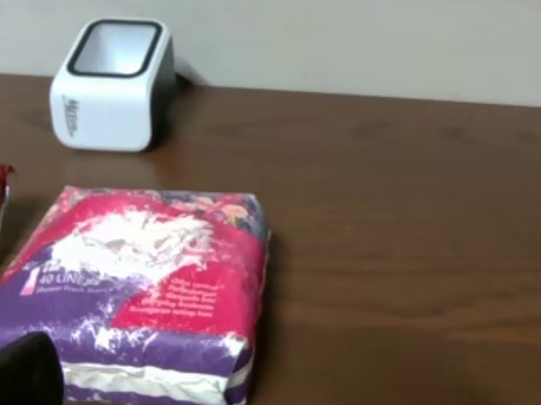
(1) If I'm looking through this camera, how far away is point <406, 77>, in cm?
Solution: That's 56.4cm.
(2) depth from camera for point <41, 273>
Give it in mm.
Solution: It's roughly 274mm from the lens.
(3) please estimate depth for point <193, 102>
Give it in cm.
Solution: Depth: 57.4cm.
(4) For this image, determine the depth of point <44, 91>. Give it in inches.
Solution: Looks like 23.6in.
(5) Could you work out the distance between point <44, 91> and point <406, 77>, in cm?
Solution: Just about 38.7cm.
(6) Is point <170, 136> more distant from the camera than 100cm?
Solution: nope
